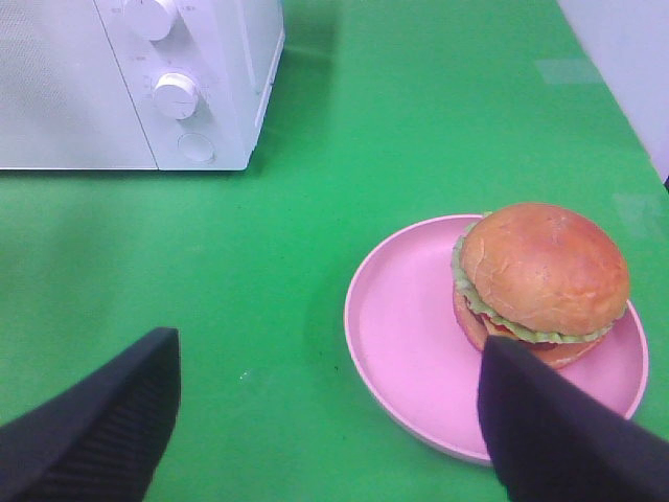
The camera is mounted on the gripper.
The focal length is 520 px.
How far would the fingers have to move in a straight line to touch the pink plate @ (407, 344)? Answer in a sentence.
The gap from the gripper tips to the pink plate @ (407, 344) is around 0.286 m.
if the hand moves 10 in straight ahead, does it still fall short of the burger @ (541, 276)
No
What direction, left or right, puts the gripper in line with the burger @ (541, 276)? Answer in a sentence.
Relative to the end effector, the burger @ (541, 276) falls on the right.
